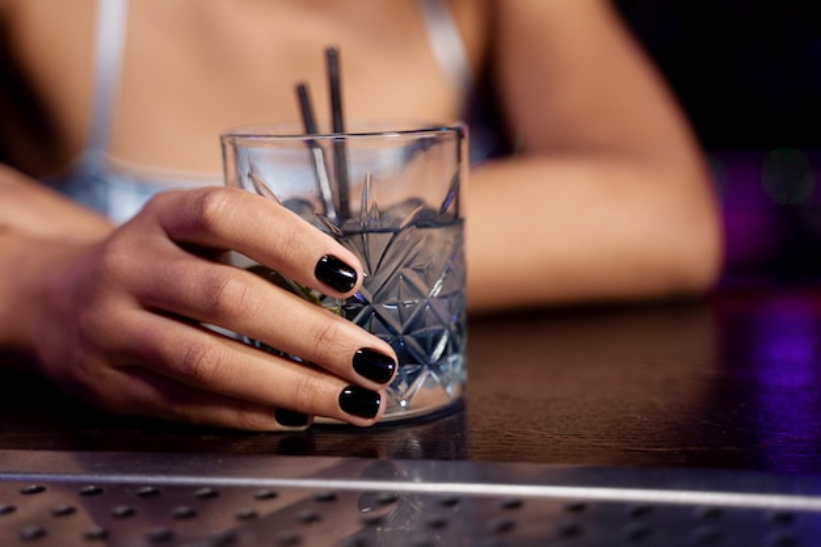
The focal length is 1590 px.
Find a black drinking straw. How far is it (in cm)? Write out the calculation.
Position in the image: (337, 130)
Endpoints: (332, 46), (344, 219)
Size in pixels = √((344 − 332)² + (219 − 46)²) = 173 px
Actual size ≈ 5.9 cm
Distance from the camera = focal length × actual size ÷ size in pixels = 1590 × 5.9 ÷ 173 = 54.2 cm
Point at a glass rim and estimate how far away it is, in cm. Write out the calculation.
Position in the image: (350, 130)
Endpoints: (219, 135), (466, 125)
Size in pixels = √((466 − 219)² + (135 − 125)²) = 247 px
Actual size ≈ 8.6 cm
Distance from the camera = focal length × actual size ÷ size in pixels = 1590 × 8.6 ÷ 247 = 55.4 cm
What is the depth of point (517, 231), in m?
0.742
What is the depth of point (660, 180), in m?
0.788
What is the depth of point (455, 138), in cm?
52.6
